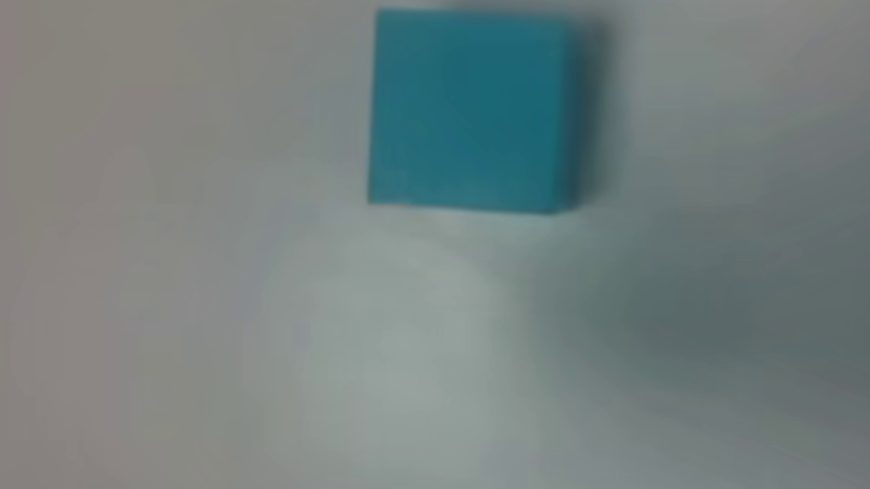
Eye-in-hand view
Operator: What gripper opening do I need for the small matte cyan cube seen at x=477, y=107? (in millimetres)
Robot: 42mm.
